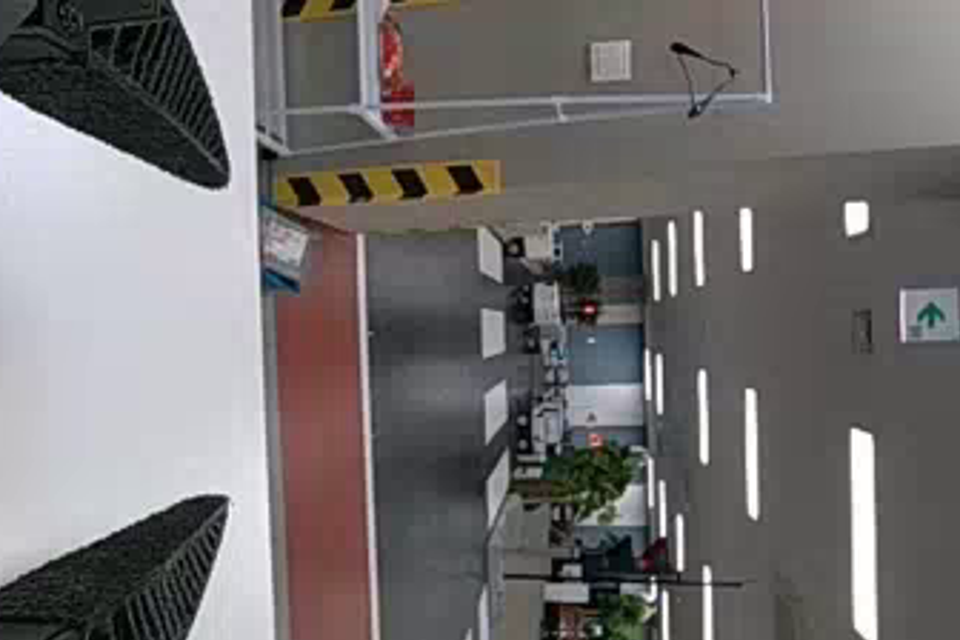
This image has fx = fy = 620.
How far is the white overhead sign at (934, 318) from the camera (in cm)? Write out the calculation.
True size ≈ 21.9 cm
Edge pixels: (934, 290), (934, 341)
Apparent size = 341 - 290 = 51 px
Depth = focal length × true size / apparent size = 620 × 21.9 / 51 = 266.2 cm
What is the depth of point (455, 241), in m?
5.459
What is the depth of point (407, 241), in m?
3.961
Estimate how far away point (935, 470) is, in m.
2.915
